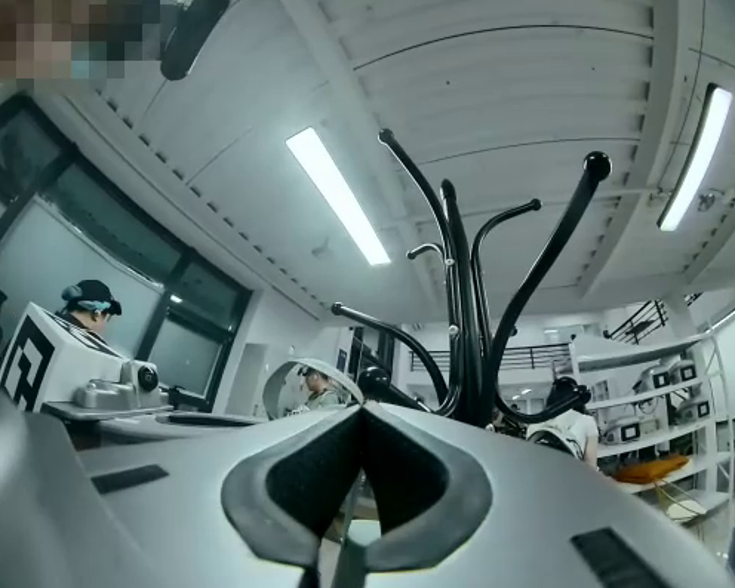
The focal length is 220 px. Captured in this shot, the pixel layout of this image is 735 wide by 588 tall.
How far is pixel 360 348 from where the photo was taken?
5016 millimetres

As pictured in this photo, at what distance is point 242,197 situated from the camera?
1.823 m

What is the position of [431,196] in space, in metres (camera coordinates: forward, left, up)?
(0.296, -0.092, 0.139)

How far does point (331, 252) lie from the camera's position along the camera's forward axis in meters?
1.829

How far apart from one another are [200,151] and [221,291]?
1.663 m

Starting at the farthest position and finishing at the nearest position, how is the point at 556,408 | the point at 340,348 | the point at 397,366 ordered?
the point at 397,366, the point at 340,348, the point at 556,408

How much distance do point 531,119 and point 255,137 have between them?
6.062ft

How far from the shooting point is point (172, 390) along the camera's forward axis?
1.782 metres

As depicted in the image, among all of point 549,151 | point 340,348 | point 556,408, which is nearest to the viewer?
point 556,408

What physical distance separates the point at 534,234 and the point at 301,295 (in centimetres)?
290.4

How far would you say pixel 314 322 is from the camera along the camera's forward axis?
3.556m

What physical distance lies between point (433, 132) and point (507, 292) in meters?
2.179

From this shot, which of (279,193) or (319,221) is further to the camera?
(319,221)

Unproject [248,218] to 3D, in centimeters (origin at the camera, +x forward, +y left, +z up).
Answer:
(205.9, 121.9, 77.5)

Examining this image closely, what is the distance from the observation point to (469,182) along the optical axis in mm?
1480

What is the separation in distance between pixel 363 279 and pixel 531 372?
539.3 centimetres

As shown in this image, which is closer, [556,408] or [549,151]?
[556,408]

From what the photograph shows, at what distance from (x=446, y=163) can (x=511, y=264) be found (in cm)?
138.2

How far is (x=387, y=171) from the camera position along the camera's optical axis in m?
1.348

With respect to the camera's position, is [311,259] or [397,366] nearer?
[311,259]

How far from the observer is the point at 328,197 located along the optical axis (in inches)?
52.22

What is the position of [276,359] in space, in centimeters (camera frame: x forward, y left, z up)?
(228.3, 99.0, -71.3)

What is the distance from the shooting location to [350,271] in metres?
2.661
